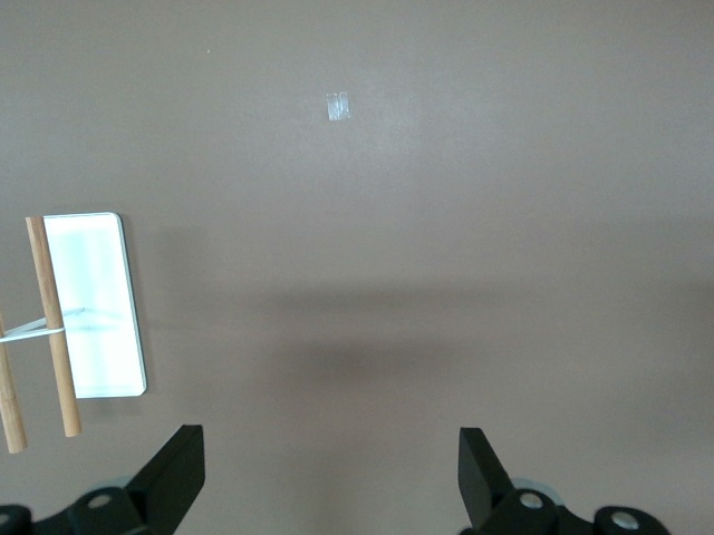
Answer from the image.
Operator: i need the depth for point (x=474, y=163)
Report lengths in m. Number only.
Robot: 0.505
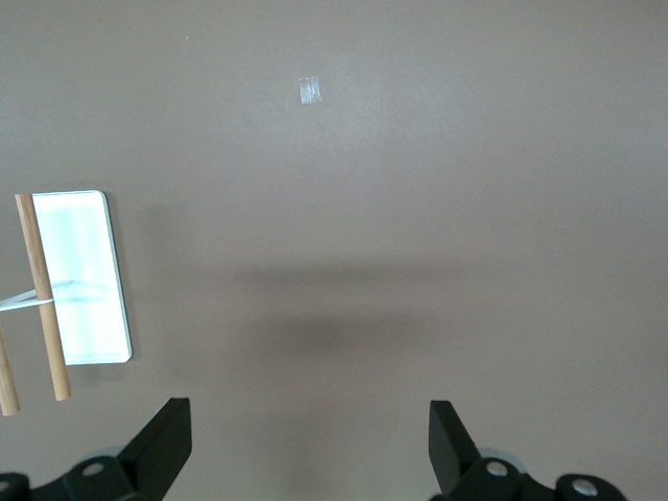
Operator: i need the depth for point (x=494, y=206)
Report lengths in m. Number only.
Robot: 0.518
